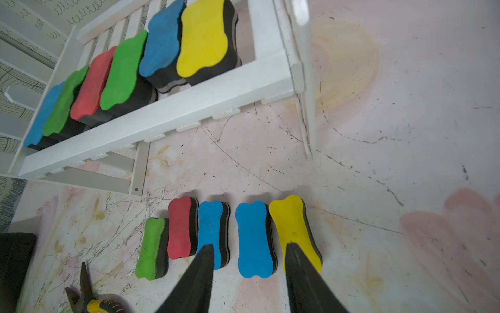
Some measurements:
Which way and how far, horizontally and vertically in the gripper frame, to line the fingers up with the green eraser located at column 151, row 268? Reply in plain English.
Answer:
To line the gripper up with the green eraser located at column 151, row 268 in its own frame, it should move 0.124 metres to the left and 0.136 metres down.
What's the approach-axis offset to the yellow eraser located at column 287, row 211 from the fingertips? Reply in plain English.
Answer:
The forward distance from the fingertips along the gripper's pointing direction to the yellow eraser located at column 287, row 211 is 0.078 metres.
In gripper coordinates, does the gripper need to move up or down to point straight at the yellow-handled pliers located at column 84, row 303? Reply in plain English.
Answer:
In gripper coordinates, pointing straight at the yellow-handled pliers located at column 84, row 303 requires the gripper to move down.
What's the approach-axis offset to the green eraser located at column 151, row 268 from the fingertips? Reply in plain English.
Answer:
The forward distance from the fingertips along the gripper's pointing direction to the green eraser located at column 151, row 268 is 0.077 metres.
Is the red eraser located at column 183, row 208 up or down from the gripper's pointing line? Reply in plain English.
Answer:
In the gripper frame, the vertical direction toward the red eraser located at column 183, row 208 is down.
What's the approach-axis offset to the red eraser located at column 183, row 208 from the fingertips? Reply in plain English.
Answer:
The forward distance from the fingertips along the gripper's pointing direction to the red eraser located at column 183, row 208 is 0.120 metres.
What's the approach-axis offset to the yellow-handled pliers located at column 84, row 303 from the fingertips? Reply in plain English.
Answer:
The forward distance from the fingertips along the gripper's pointing direction to the yellow-handled pliers located at column 84, row 303 is 0.073 metres.
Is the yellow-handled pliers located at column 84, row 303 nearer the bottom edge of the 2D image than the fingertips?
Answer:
Yes.
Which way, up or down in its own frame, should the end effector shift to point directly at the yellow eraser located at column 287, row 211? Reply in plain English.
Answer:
In the gripper's own frame, the vertical direction toward the yellow eraser located at column 287, row 211 is down.
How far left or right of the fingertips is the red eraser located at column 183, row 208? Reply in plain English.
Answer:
For the fingers to line up with the red eraser located at column 183, row 208, the hand should shift 0.090 metres to the left.
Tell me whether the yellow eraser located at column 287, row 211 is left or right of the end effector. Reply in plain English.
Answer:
From the hand's current position, the yellow eraser located at column 287, row 211 is to the right.
